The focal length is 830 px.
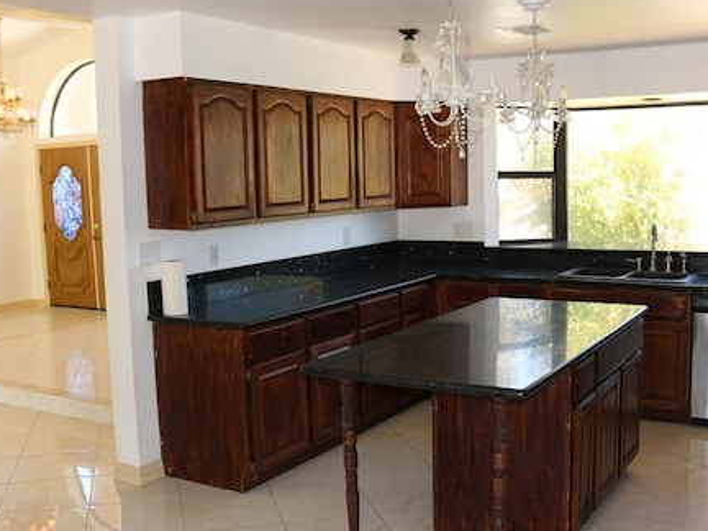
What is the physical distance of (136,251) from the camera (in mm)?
4149

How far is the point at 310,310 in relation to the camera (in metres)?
4.35

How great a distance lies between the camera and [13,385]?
5.81 m

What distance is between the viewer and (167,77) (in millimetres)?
4076

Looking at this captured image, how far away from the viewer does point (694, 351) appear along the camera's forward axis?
4.89 meters

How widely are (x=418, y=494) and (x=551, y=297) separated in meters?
1.81

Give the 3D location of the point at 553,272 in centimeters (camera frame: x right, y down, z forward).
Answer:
(136, 5, 564)

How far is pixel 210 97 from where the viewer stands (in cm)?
414

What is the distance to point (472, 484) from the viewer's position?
339 cm

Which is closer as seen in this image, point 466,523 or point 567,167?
point 466,523

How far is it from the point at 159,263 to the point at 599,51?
3.17 meters

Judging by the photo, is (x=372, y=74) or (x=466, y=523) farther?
(x=372, y=74)

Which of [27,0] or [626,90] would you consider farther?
[626,90]

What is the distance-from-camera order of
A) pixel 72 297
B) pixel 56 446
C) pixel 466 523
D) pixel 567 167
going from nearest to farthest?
pixel 466 523, pixel 56 446, pixel 567 167, pixel 72 297

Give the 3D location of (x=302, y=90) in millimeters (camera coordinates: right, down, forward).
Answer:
(-298, -1008, 4831)

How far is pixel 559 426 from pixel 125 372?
2.18 m

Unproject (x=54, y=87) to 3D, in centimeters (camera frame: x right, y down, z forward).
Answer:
(-333, -198, 938)

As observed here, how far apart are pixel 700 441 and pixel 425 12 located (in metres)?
2.79

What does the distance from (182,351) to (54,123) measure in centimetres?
630

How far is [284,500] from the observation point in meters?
3.92

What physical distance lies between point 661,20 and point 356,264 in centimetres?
254

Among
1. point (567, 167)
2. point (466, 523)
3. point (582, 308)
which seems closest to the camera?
point (466, 523)

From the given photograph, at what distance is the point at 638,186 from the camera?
19.1ft
